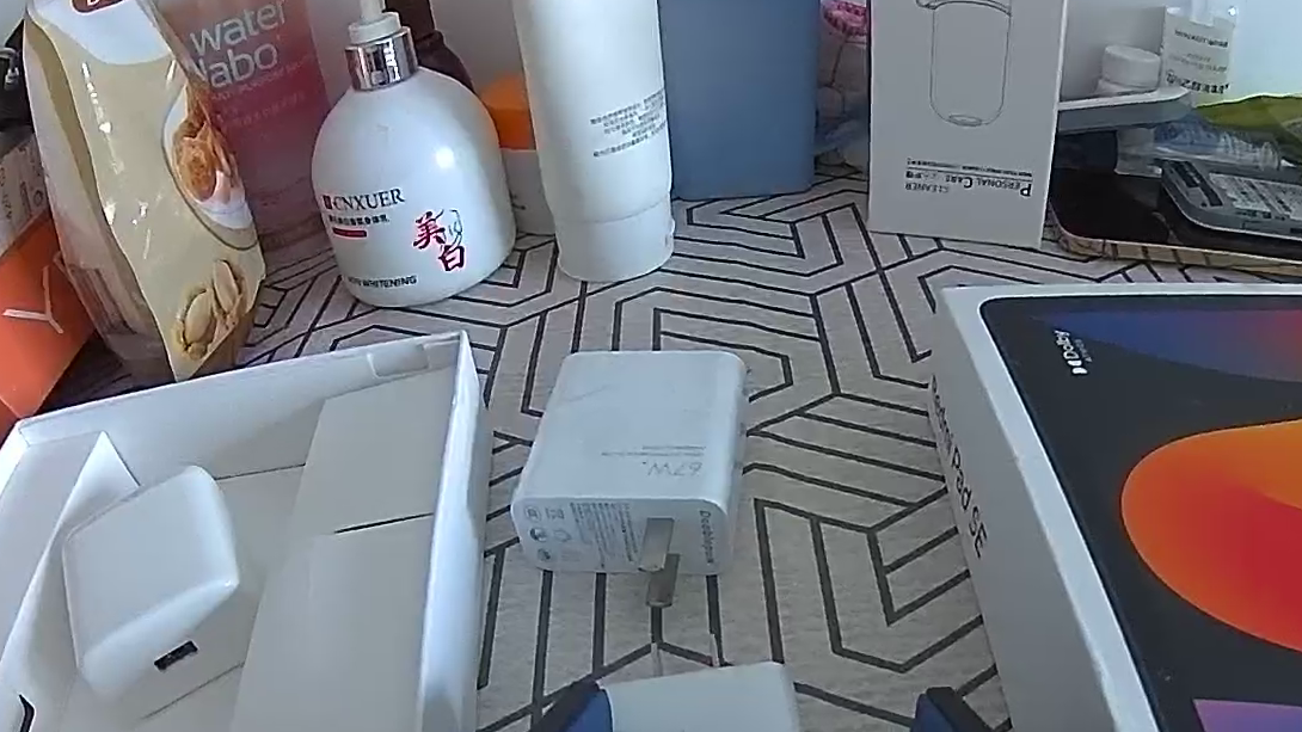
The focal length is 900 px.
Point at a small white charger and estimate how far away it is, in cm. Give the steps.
Position in the image: (630, 479)
Endpoints: (530, 452), (738, 476)
Span in pixels = sqrt((738 - 530)^2 + (476 - 452)^2) = 209 px
Real span ≈ 5.4 cm
Distance = focal length * real span / span in pixels = 900 * 5.4 / 209 = 23.3 cm
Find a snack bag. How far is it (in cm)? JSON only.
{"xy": [139, 166], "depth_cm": 22.2}
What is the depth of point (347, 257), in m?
0.314
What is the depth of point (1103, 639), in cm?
15.6
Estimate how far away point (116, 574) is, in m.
0.186
